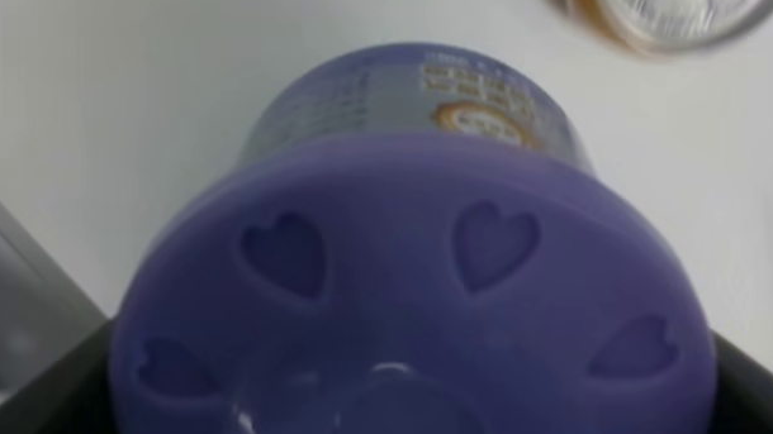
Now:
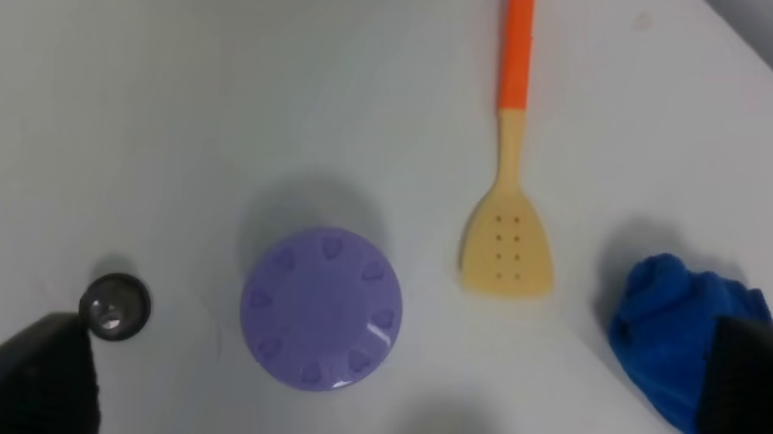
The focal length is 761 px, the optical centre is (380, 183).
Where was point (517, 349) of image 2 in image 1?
out of view
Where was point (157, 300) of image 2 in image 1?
out of view
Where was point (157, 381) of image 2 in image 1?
out of view
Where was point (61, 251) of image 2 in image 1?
out of view
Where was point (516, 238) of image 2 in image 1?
out of view
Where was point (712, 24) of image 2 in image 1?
out of view
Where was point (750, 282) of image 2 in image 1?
out of view
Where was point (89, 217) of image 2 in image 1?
out of view
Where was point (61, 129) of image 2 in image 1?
out of view
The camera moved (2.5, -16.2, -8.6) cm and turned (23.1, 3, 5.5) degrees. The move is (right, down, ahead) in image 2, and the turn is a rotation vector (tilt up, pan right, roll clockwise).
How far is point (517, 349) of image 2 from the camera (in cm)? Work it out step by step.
In image 1: out of view, so can't triangulate
Depth by eye ≈ 41.0 cm
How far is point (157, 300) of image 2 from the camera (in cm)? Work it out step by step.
In image 1: out of view, so can't triangulate
Depth by eye ≈ 40.5 cm
